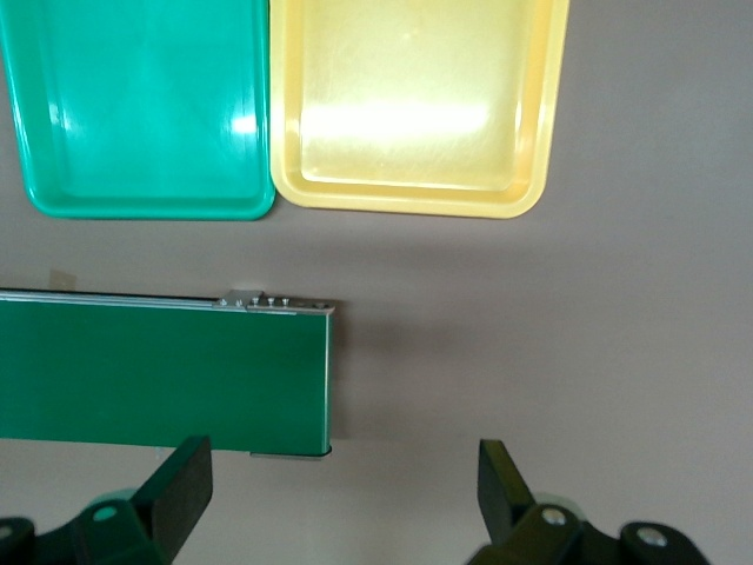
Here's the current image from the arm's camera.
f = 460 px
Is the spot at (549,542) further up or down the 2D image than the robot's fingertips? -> down
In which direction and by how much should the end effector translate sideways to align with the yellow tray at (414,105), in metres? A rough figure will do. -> 0.05 metres right
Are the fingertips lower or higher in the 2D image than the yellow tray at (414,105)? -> lower
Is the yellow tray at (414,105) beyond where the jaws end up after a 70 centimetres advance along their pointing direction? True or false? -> false
